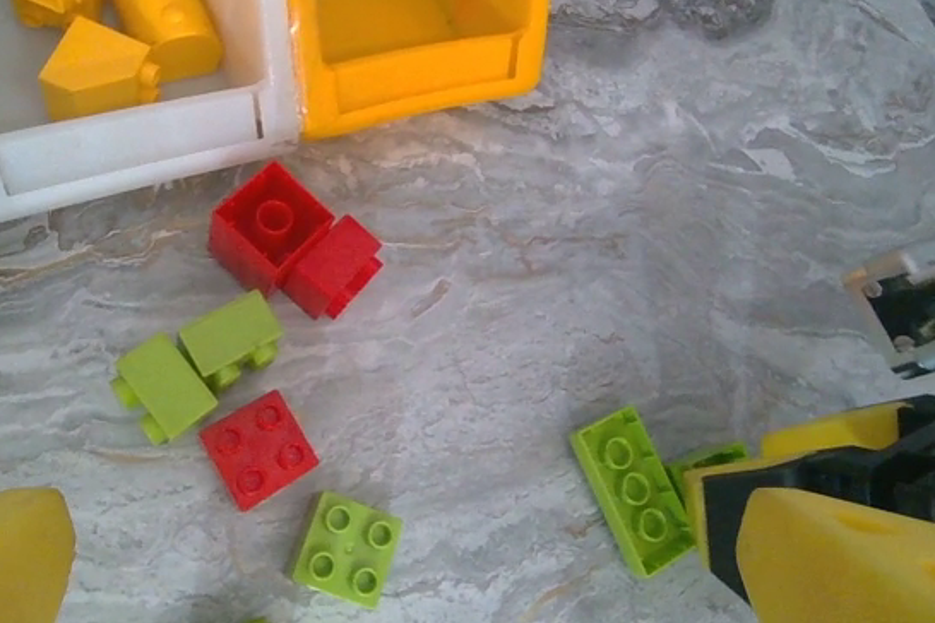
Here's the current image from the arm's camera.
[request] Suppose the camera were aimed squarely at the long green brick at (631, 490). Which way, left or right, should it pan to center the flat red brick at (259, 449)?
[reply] Left.
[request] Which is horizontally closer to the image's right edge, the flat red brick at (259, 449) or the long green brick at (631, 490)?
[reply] The long green brick.
